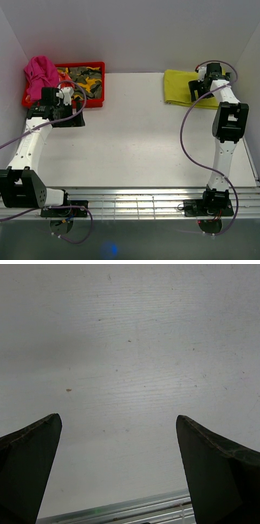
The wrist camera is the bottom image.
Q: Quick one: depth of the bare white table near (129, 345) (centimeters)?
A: 28.9
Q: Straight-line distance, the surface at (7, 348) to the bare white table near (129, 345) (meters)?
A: 0.155
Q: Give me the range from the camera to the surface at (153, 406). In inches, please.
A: 12.7
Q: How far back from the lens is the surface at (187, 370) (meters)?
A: 0.316
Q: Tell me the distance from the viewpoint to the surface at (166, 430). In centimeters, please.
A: 33.7
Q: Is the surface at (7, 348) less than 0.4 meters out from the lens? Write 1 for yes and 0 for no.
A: 1
